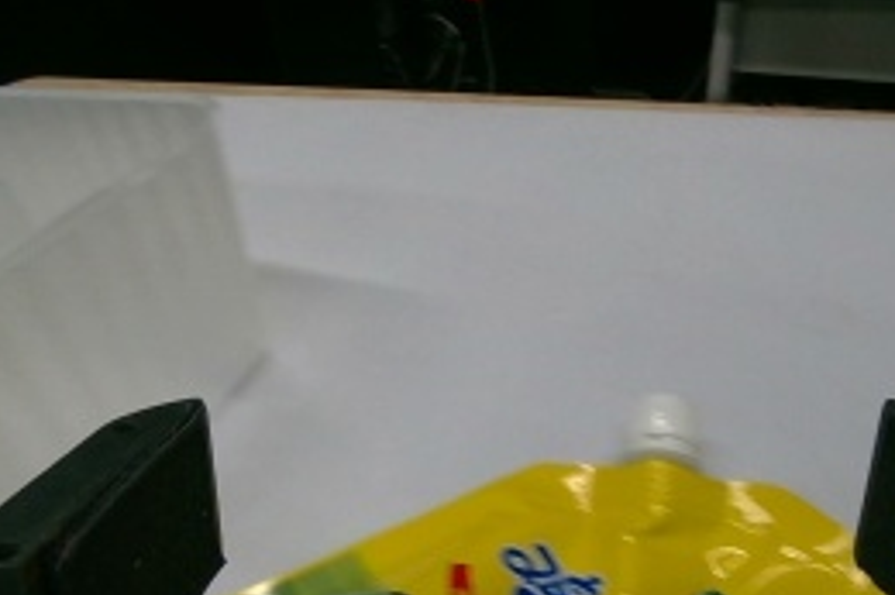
The width of the white cap at pixel [662, 428] is 0.017 metres.
Seen from the camera, the white cap at pixel [662, 428] lies at a depth of 0.206 metres.
